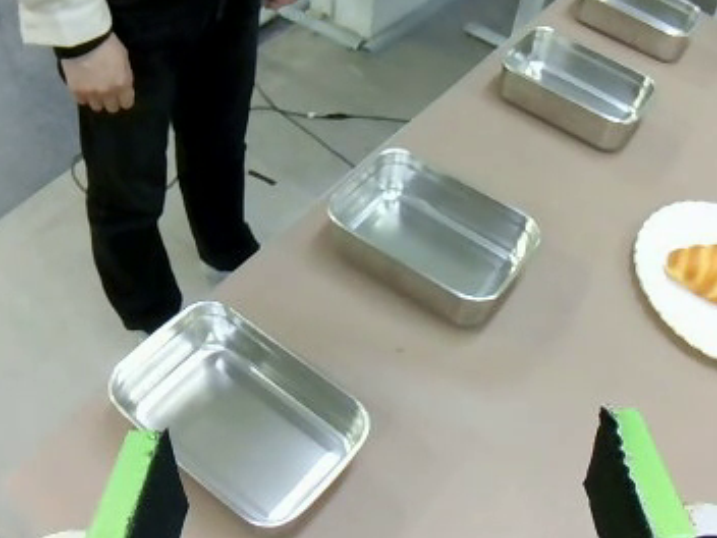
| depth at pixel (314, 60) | 2.39 meters. |
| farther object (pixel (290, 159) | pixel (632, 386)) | Pixel (290, 159). |
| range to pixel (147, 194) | 1.25 meters. |
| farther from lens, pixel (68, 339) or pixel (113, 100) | Pixel (68, 339). |
